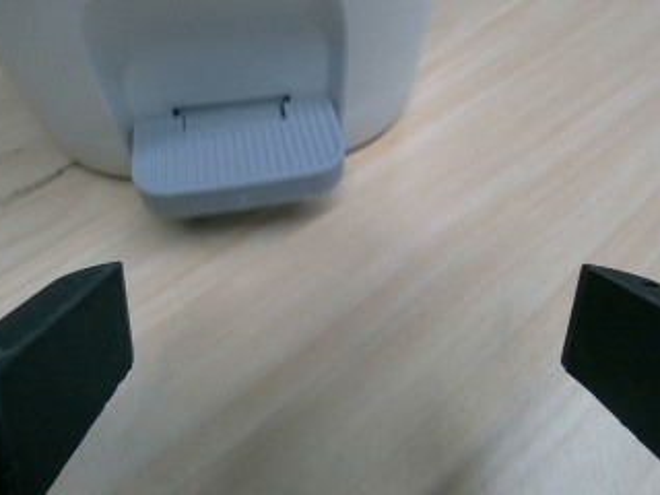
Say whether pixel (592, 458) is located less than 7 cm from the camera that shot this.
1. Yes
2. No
2

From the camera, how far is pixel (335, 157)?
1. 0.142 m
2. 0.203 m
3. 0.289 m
1

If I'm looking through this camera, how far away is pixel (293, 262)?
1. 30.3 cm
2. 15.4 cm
2

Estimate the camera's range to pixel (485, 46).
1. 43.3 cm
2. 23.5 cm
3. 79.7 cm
2

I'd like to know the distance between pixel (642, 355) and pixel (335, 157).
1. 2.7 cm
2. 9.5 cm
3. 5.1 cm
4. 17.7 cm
2

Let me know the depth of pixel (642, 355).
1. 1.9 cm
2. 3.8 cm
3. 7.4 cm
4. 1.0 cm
3

